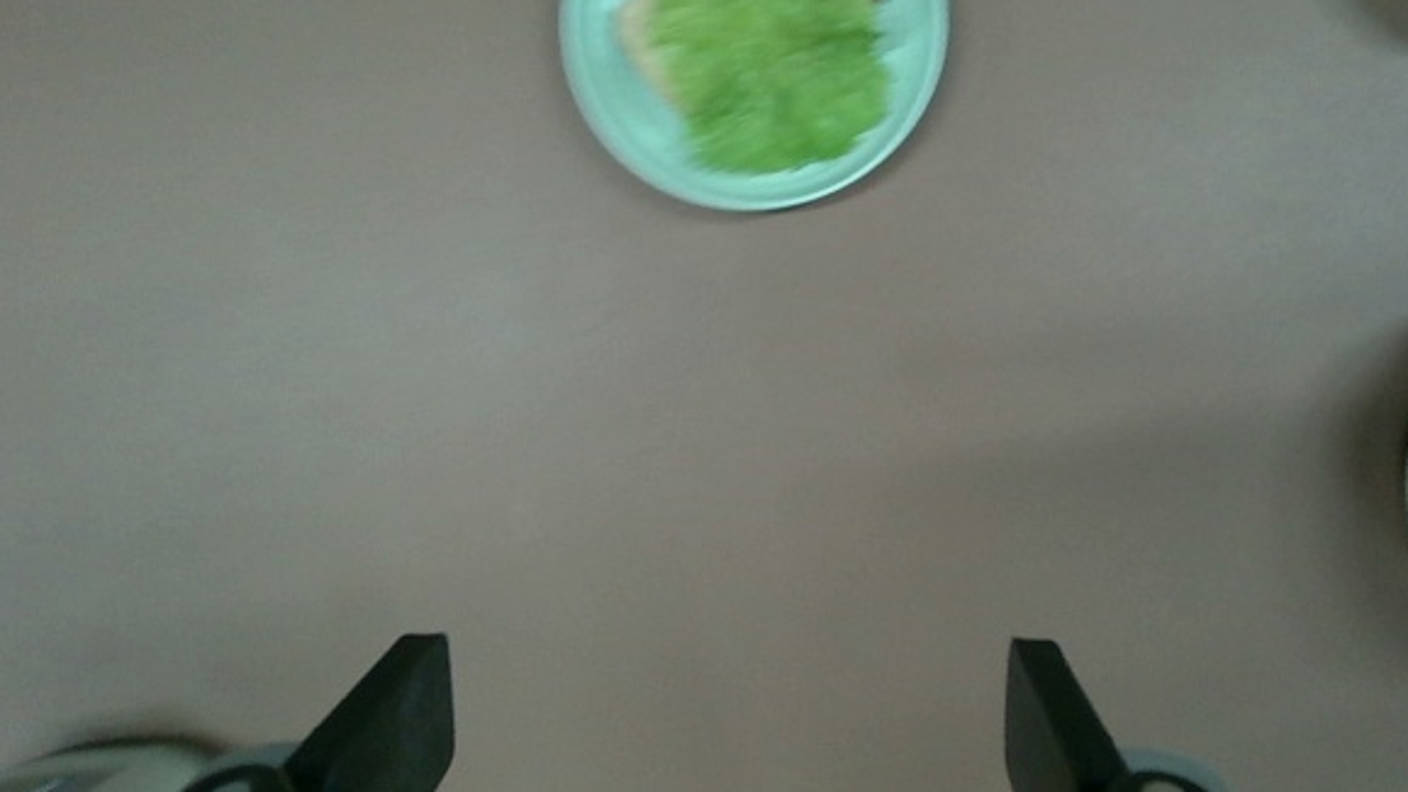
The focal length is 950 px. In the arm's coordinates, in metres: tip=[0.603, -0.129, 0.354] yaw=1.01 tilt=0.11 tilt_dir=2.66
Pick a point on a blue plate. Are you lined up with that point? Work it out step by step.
Blue plate: at (624, 110)
Going straight down, the gripper lands at: (776, 463)
Offset right in the picture ≈ -0.077 m
Offset up in the picture ≈ 0.194 m
Picture right, in the arm's axes = (cos(yaw), sin(yaw)) = (cos(1.01), sin(1.01)) = (0.532, 0.847)
Picture up, in the arm's axes = (-sin(yaw), cos(yaw)) = (-0.847, 0.532)
Move = offset right × picture right + offset up × picture up = -0.077 × (0.532, 0.847) + 0.194 × (-0.847, 0.532) = (-0.205, 0.038) m
New position = tip + move = (0.603, -0.129) + (-0.205, 0.038) = (0.398, -0.091) m
Distance to move = √((-0.205)² + 0.038²) = 0.208 m
Lined up (within 0.02 m)? 0.208 ≥ 0.02, so no
